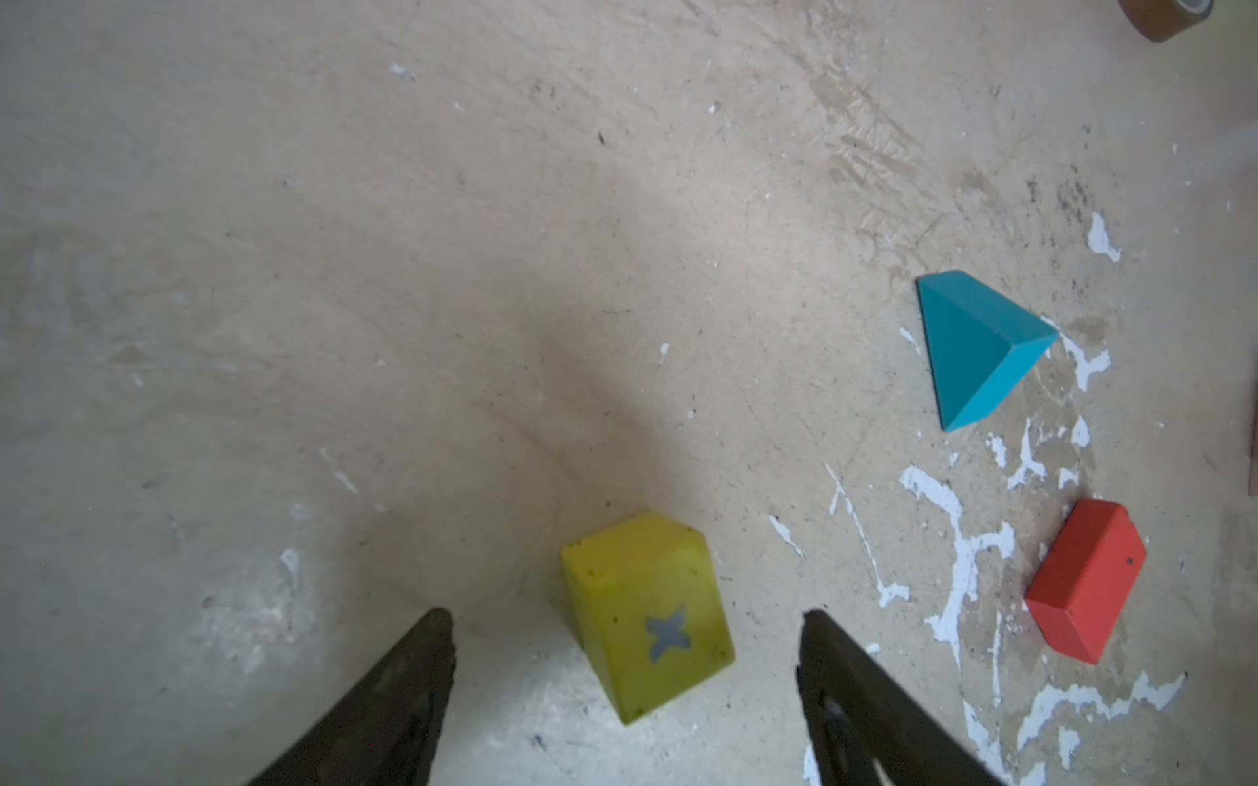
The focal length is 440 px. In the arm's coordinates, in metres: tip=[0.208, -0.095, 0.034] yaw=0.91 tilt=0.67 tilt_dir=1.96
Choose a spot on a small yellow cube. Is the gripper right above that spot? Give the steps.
Small yellow cube: at (646, 617)
Spot straight below the gripper: (622, 642)
Error right in the picture ≈ 0.005 m
Error up in the picture ≈ 0.005 m
Picture right, in the arm's axes = (cos(yaw), sin(yaw)) = (cos(0.91), sin(0.91)) = (0.614, 0.790)
Picture up, in the arm's axes = (-sin(yaw), cos(yaw)) = (-0.790, 0.614)
Move = error right · picture right + error up · picture up = 0.005 · (0.614, 0.790) + 0.005 · (-0.790, 0.614) = (-0.001, 0.007) m
Goal = tip + move = (0.208, -0.095) + (-0.001, 0.007) = (0.207, -0.088) m
Length of the move = √((-0.001)² + 0.007²) = 0.007 m
Lined up (within 0.02 m)? 0.007 < 0.02, so yes
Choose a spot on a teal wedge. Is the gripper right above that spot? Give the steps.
Teal wedge: at (980, 348)
Spot straight below the gripper: (622, 642)
Error right in the picture ≈ 0.138 m
Error up in the picture ≈ 0.070 m
Picture right, in the arm's axes = (cos(yaw), sin(yaw)) = (cos(0.91), sin(0.91)) = (0.614, 0.790)
Picture up, in the arm's axes = (-sin(yaw), cos(yaw)) = (-0.790, 0.614)
Move = error right · picture right + error up · picture up = 0.138 · (0.614, 0.790) + 0.070 · (-0.790, 0.614) = (0.029, 0.152) m
Goal = tip + move = (0.208, -0.095) + (0.029, 0.152) = (0.237, 0.057) m
Length of the move = √(0.029² + 0.152²) = 0.155 m
Lined up (within 0.02 m)? 0.155 ≥ 0.02, so no
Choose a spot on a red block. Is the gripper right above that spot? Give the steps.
Red block: at (1085, 588)
Spot straight below the gripper: (622, 642)
Error right in the picture ≈ 0.204 m
Error up in the picture ≈ -0.016 m (as if seen from straight overhead; perspective puts the point's pixel above the landing spot)
Picture right, in the arm's axes = (cos(yaw), sin(yaw)) = (cos(0.91), sin(0.91)) = (0.614, 0.790)
Picture up, in the arm's axes = (-sin(yaw), cos(yaw)) = (-0.790, 0.614)
Move = error right · picture right + error up · picture up = 0.204 · (0.614, 0.790) + (-0.016) · (-0.790, 0.614) = (0.138, 0.151) m
Goal = tip + move = (0.208, -0.095) + (0.138, 0.151) = (0.346, 0.056) m
Length of the move = √(0.138² + 0.151²) = 0.205 m
Lined up (within 0.02 m)? 0.205 ≥ 0.02, so no
